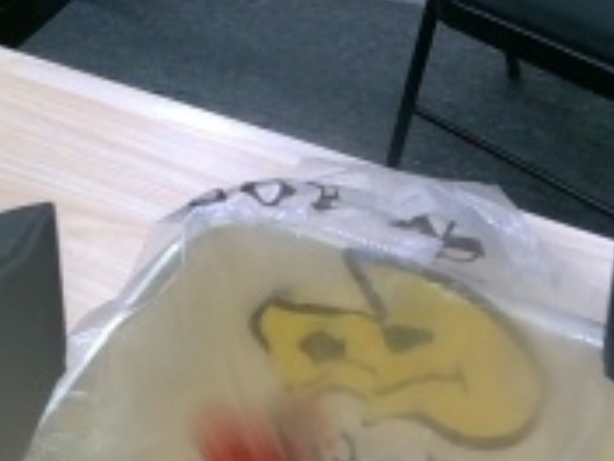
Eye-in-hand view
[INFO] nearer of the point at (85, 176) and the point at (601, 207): The point at (85, 176).
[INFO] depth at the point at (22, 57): 501 mm.
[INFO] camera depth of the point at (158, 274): 211 mm.
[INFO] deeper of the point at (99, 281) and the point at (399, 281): The point at (99, 281).
